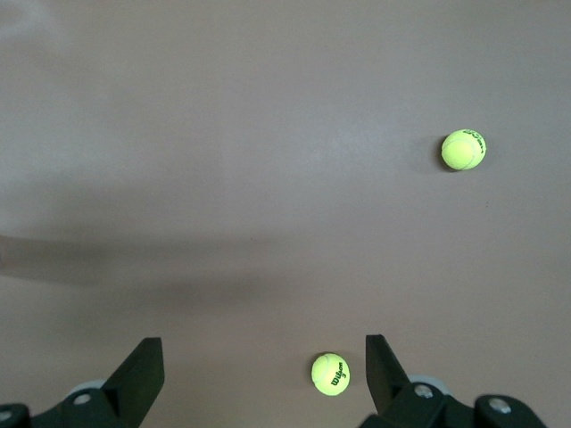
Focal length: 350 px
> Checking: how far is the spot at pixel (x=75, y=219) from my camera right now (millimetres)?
About 636 mm
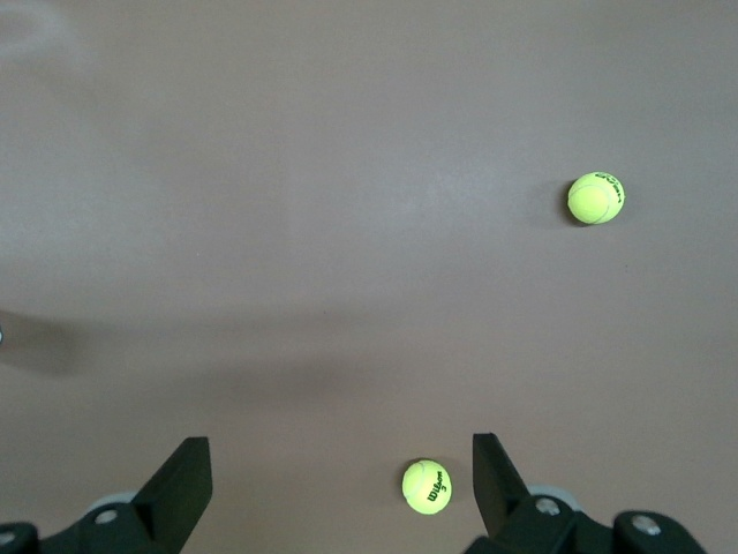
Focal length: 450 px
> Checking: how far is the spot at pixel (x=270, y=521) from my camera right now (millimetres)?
About 666 mm
